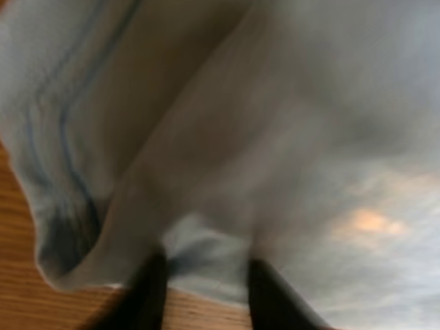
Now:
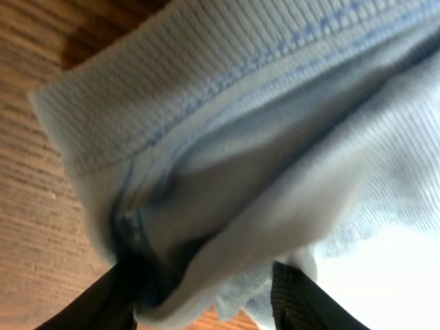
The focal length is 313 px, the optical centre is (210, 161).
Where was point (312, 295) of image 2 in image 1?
on the gripper
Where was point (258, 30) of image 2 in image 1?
out of view
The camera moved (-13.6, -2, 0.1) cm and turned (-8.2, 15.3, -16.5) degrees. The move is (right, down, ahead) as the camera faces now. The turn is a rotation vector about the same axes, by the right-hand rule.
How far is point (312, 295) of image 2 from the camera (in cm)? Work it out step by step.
In image 1: it moves with the camera, so can't triangulate
Depth by eye ≈ 6.9 cm
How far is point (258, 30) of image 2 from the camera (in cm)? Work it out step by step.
In image 1: out of view, so can't triangulate
Depth by eye ≈ 6.2 cm
